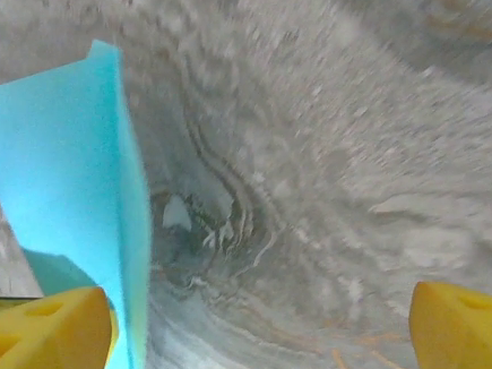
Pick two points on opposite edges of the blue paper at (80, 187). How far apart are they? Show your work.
Physical span ≈ 12.7 cm
Edge pixels: (34, 75), (145, 342)
Span in pixels = √((145 − 34)² + (342 − 75)²) = 289 px
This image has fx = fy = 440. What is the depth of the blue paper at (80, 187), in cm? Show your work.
Depth = focal length × physical span ÷ span in pixels = 440 × 12.7 ÷ 289 = 19.3 cm
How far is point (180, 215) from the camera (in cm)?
23.6
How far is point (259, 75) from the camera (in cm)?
21.3
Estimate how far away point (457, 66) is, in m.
0.160
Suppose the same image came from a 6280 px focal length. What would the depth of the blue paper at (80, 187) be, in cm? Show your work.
Depth = focal length × physical span ÷ span in pixels = 6280 × 12.7 ÷ 289 = 276.0 cm
